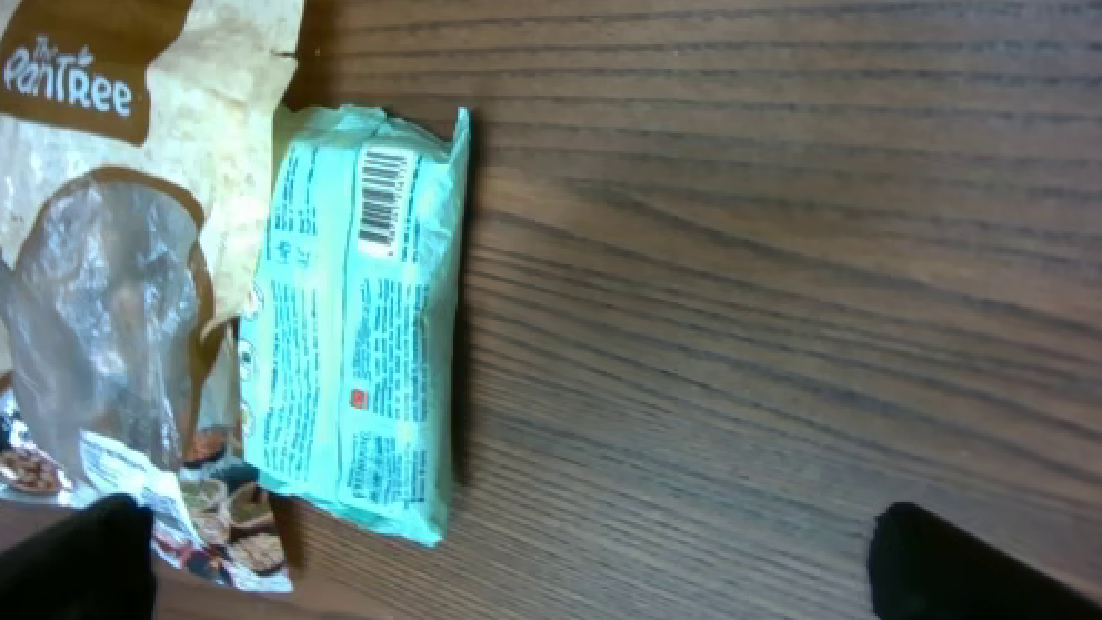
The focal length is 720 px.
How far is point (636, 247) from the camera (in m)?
0.190
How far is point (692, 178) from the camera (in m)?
0.180
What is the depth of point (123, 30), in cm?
21.3
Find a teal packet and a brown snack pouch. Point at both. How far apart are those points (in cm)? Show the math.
Teal packet: at (349, 312), depth ≈ 20.5 cm
Brown snack pouch: at (123, 65), depth ≈ 20.7 cm
Gap across the image ≈ 9.8 cm
Depth gap = 20.7 - 20.5 = 0.2 cm
Total distance = √(gap across the image² + depth gap²) = √(9.8² + 0.2²) = 9.8 cm
